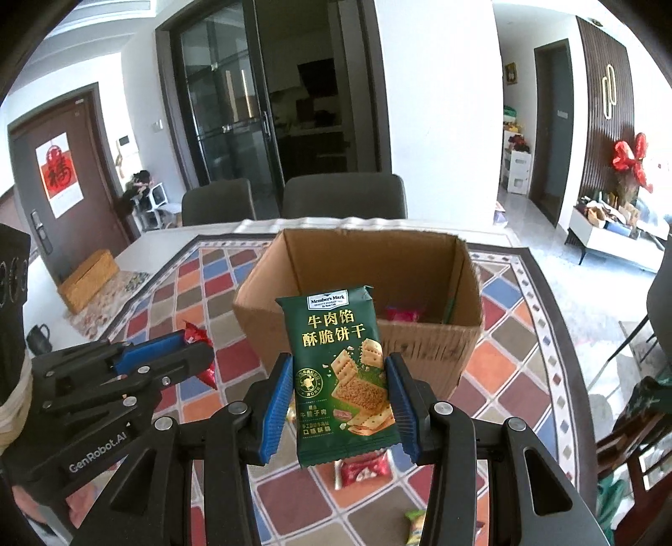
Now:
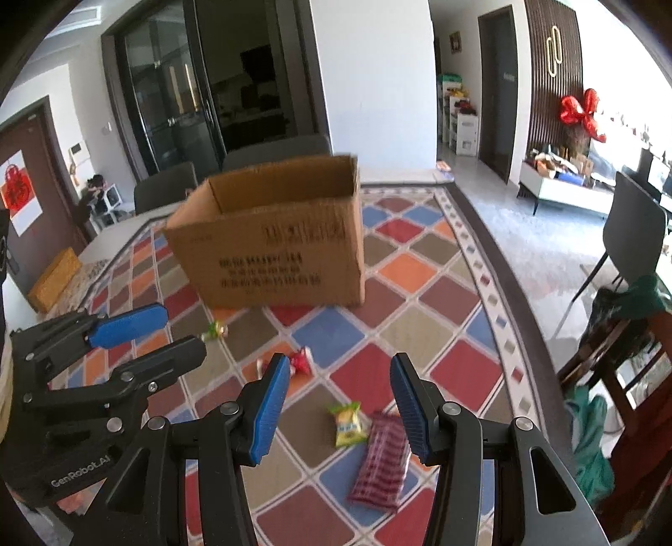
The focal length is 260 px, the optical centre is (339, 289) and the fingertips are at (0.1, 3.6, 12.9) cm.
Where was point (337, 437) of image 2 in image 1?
[411, 538]
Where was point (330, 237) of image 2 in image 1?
[443, 358]
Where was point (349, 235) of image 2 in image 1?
[464, 357]
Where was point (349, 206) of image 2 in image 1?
[478, 332]
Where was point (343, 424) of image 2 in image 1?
[420, 529]
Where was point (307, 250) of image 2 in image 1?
[414, 365]
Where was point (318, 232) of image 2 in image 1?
[433, 353]
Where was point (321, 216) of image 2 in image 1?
[444, 341]
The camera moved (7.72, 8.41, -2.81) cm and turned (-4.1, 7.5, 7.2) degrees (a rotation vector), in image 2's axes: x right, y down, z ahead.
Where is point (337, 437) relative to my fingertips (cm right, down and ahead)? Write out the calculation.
Match in image 1: (411, 538)
Lens distortion: too large to triangulate
Estimated depth: about 20.7 cm
Right of the camera: about -0.3 cm
Down from the camera: about 13.4 cm
From the fingertips = (right, down, depth) - fingertips = (-0.3, 13.4, 20.7) - (0.1, 3.6, 12.9) = (-0.4, 9.8, 7.8) cm
Between the fingers? no
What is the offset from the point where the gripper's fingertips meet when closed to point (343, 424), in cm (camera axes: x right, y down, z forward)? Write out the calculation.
Match in image 1: (420, 529)
Lens distortion: too large to triangulate
Estimated depth: about 21.1 cm
Right of the camera: about 0.3 cm
Down from the camera: about 12.2 cm
From the fingertips = (right, down, depth) - fingertips = (0.3, 12.2, 21.1) - (0.1, 3.6, 12.9) = (0.2, 8.6, 8.2) cm
Between the fingers? no
